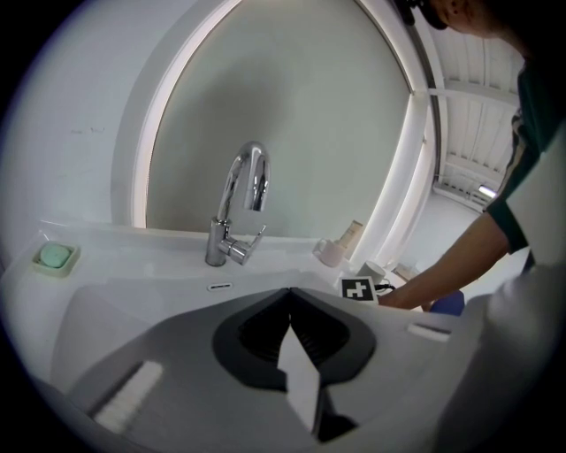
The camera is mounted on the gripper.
3D dist the surface at (323,203) to the cup at (327,254)	32.5 cm
the surface at (188,289) range from camera	21.3 cm
